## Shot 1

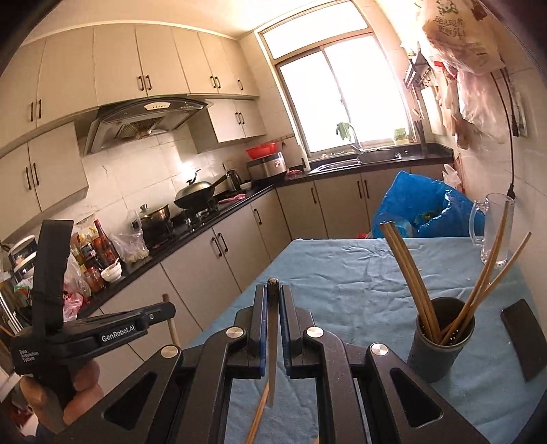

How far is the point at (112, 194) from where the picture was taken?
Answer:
112.8cm
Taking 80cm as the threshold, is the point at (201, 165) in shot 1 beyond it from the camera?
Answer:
Yes
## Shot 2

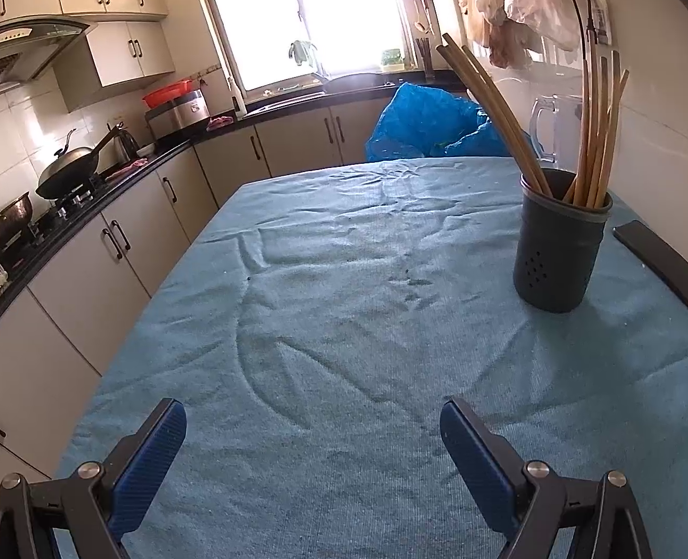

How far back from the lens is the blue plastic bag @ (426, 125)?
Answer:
75.7cm
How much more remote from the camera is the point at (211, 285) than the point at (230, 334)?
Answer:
6.9cm
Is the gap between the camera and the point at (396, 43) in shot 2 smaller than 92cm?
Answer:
No
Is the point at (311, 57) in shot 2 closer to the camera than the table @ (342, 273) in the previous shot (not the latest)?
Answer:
No
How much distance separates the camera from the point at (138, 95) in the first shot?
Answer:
90.2cm
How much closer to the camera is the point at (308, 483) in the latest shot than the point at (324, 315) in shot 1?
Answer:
22.0cm
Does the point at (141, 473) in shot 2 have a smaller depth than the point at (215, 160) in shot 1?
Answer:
Yes
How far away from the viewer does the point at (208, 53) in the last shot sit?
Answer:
154.3cm
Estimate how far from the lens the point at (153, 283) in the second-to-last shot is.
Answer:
89.1cm
